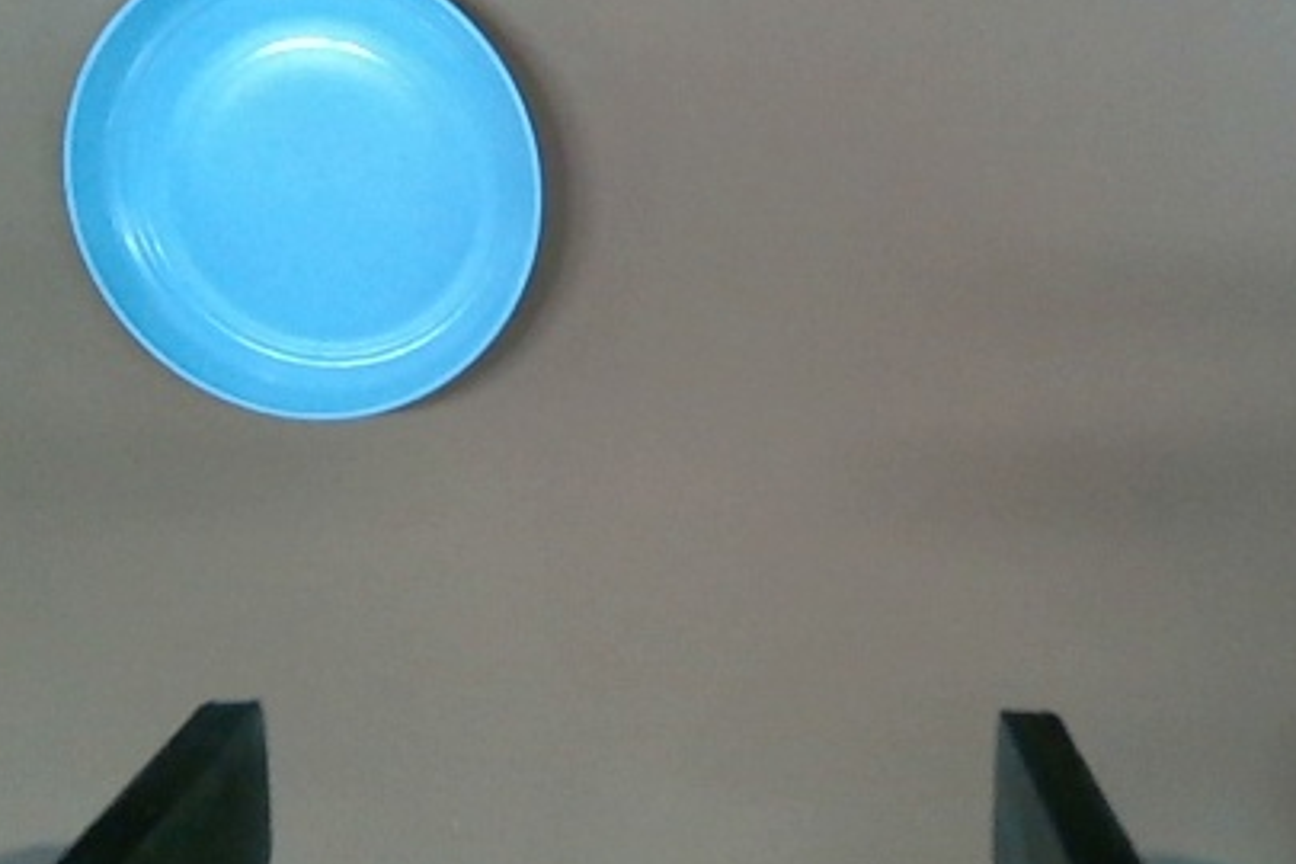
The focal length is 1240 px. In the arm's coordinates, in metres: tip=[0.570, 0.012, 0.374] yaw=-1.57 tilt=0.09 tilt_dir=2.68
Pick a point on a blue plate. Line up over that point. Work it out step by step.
Blue plate: pixel (302, 148)
Spot straight below the gripper: (723, 262)
Error right in the image ≈ -0.176 m
Error up in the image ≈ 0.051 m
Image right, in the arm's axes = (cos(yaw), sin(yaw)) = (cos(-1.57), sin(-1.57)) = (0.001, -1.000)
Image up, in the arm's axes = (-sin(yaw), cos(yaw)) = (1.000, 0.001)
Move = error right × image right + error up × image up = -0.176 × (0.001, -1.000) + 0.051 × (1.000, 0.001) = (0.051, 0.176) m
New position = tip + move = (0.570, 0.012) + (0.051, 0.176) = (0.621, 0.188) m
Distance to move = √(0.051² + 0.176²) = 0.183 m
Already lined up (within 0.02 m)? 0.183 ≥ 0.02, so no
